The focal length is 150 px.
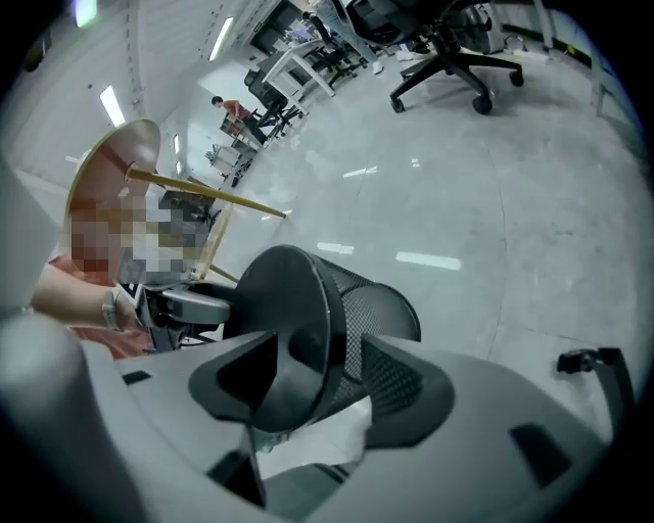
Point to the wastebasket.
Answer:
(353, 296)

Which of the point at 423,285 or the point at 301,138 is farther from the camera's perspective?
the point at 301,138

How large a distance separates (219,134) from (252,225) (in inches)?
181.07

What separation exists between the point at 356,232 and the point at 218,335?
1.099 metres

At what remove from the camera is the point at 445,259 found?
26.6cm

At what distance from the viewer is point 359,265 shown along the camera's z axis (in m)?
0.404

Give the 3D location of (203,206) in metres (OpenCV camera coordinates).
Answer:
(-2.776, -1.343, 3.055)

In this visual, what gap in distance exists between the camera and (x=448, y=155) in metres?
0.308

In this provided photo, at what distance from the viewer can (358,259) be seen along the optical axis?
0.412 meters

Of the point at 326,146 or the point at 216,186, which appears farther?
the point at 216,186

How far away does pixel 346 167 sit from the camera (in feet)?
1.942

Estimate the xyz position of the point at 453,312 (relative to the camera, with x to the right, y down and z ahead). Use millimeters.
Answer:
(249, 92, 229)

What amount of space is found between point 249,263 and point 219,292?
762 mm

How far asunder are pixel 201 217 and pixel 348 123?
387.3cm

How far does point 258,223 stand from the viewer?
110.8cm

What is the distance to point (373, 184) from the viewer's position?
463mm

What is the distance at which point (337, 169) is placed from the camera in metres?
0.634

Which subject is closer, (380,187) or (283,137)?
(380,187)
